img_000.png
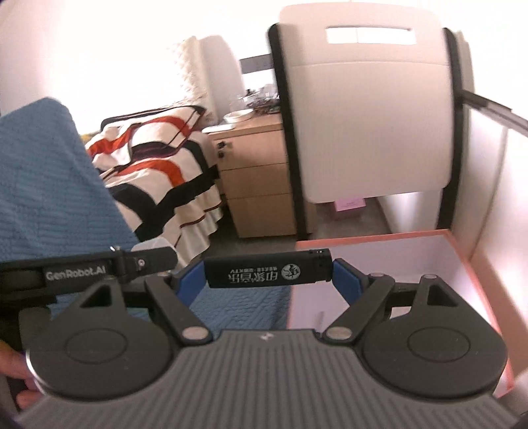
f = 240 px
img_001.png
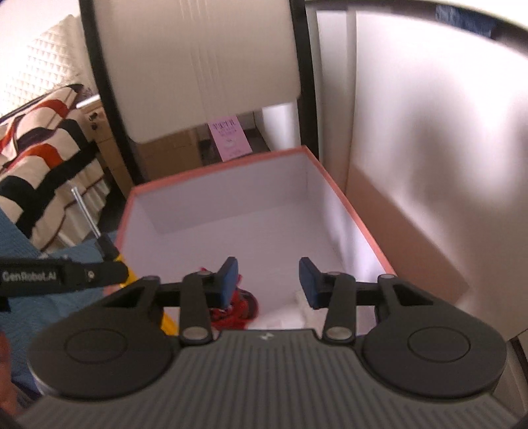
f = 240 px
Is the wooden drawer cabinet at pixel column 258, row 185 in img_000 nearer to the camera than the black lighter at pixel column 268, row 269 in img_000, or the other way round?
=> The black lighter.
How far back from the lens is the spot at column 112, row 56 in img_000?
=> 115.3 centimeters.
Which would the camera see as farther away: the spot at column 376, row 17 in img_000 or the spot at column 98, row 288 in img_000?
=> The spot at column 376, row 17 in img_000.
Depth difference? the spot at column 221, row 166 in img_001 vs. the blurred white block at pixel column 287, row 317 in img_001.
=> 9.5 centimeters.
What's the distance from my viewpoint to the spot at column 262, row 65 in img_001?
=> 34.7 centimeters.
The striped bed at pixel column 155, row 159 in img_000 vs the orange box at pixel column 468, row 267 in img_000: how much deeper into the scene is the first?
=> 56.9 centimeters.
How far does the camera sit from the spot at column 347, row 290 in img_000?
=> 10.4 centimeters.
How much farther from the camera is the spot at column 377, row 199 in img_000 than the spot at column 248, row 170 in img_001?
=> 88.1 centimeters.
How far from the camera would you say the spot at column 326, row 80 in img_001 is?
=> 36.5 centimeters.
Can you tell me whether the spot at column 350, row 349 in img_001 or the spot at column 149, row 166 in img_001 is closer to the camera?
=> The spot at column 350, row 349 in img_001.
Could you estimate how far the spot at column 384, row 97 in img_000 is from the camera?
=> 33.7 centimeters.
